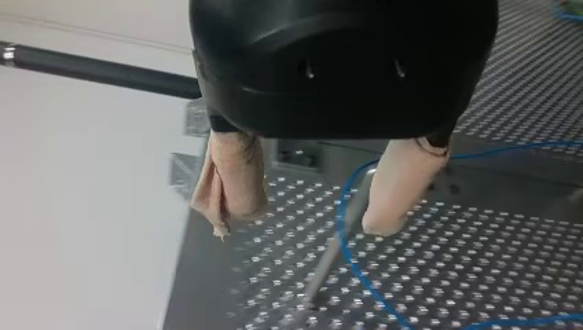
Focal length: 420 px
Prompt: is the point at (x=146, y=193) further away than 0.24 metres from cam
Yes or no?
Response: yes

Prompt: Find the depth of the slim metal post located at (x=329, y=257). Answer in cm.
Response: 30.0 centimetres

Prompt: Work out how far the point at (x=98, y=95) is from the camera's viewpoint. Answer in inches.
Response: 20.4 inches

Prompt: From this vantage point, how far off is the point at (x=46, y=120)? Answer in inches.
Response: 18.6 inches

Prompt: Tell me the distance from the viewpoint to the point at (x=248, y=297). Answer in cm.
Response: 33.7 centimetres

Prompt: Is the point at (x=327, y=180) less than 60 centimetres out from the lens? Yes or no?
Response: yes

